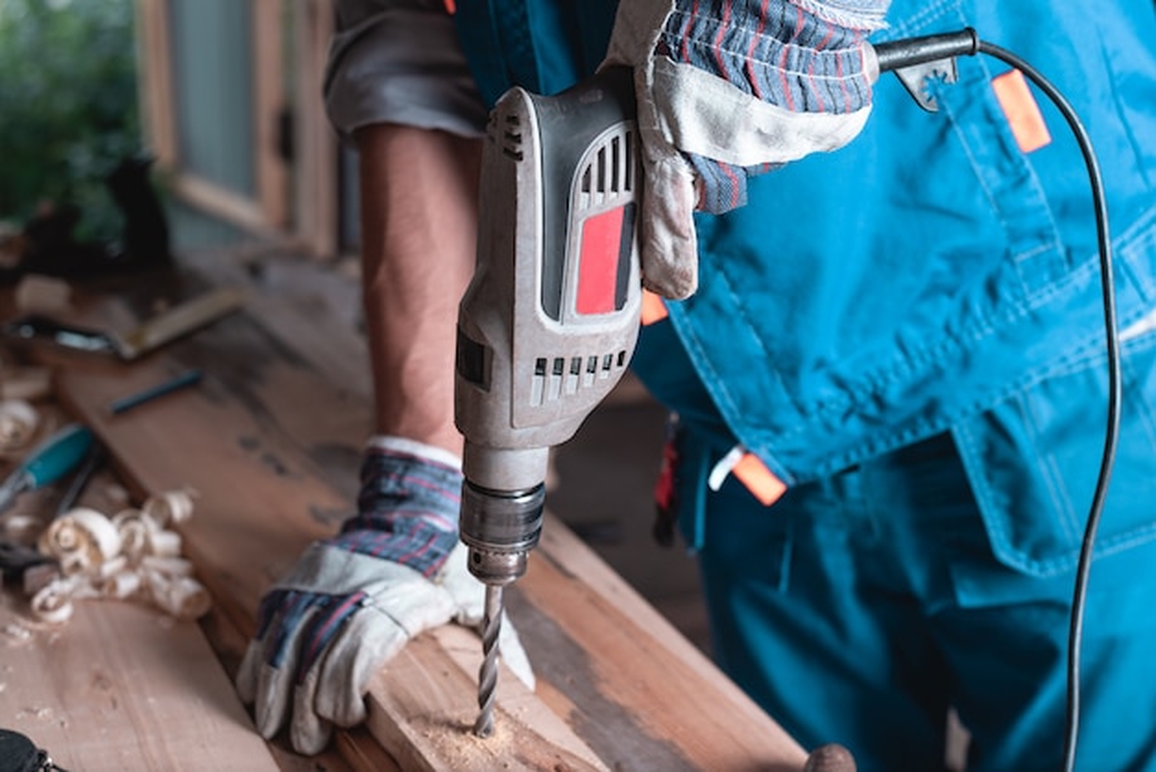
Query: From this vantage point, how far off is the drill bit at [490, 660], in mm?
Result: 1018
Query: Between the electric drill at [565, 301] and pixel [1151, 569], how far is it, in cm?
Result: 46.8
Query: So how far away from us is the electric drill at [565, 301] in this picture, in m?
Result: 0.922
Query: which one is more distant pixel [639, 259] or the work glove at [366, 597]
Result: work glove at [366, 597]
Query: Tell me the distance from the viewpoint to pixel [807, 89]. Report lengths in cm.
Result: 91.7
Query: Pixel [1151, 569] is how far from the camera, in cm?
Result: 118.5
